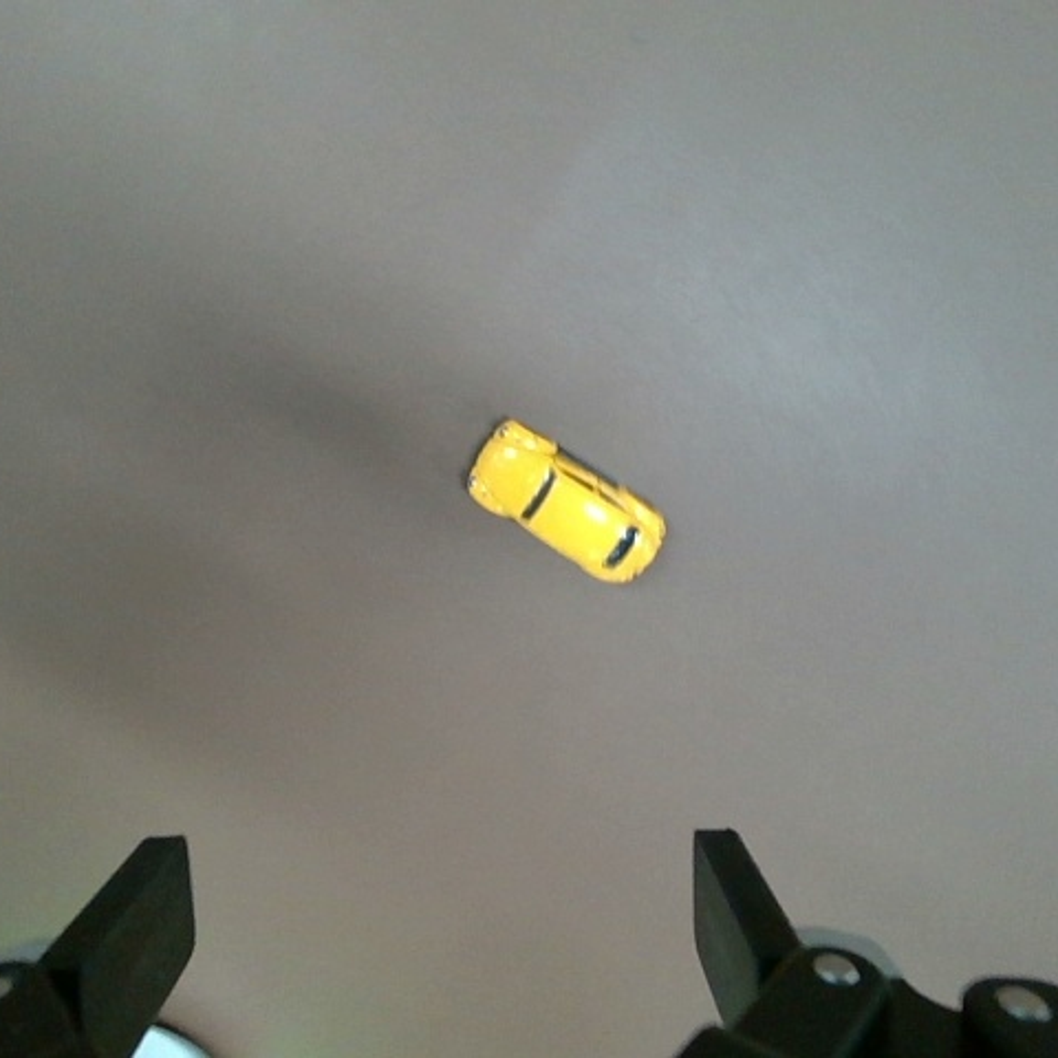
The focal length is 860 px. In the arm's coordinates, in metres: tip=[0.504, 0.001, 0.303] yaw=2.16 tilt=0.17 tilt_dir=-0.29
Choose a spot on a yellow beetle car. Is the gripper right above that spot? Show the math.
Yellow beetle car: pixel (523, 479)
Spot straight below the gripper: (544, 530)
Offset right in the picture ≈ -0.011 m
Offset up in the picture ≈ 0.024 m
Picture right, in the arm's axes = (cos(yaw), sin(yaw)) = (cos(2.16), sin(2.16)) = (-0.556, 0.831)
Picture up, in the arm's axes = (-sin(yaw), cos(yaw)) = (-0.831, -0.556)
Move = offset right × picture right + offset up × picture up = -0.011 × (-0.556, 0.831) + 0.024 × (-0.831, -0.556) = (-0.014, -0.022) m
New position = tip + move = (0.504, 0.001) + (-0.014, -0.022) = (0.490, -0.021) m
Length of the move = √((-0.014)² + (-0.022)²) = 0.026 m
Lined up (within 0.02 m)? 0.026 ≥ 0.02, so no
